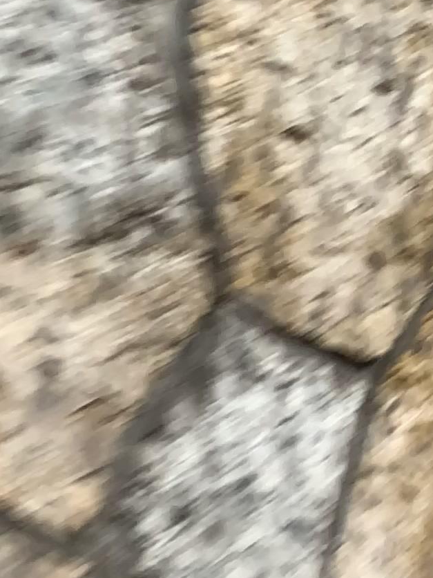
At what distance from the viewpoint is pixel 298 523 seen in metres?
0.97

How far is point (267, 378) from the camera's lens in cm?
92

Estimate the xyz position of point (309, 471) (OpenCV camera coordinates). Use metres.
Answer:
(0.08, 0.16, 0.97)

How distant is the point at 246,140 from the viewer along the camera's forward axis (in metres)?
0.88

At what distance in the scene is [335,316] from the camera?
968mm

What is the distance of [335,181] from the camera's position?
0.95 m

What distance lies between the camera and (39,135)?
77 centimetres

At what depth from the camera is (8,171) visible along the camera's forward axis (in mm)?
756

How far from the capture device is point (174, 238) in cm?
85

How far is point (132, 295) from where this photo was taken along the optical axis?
0.84 m
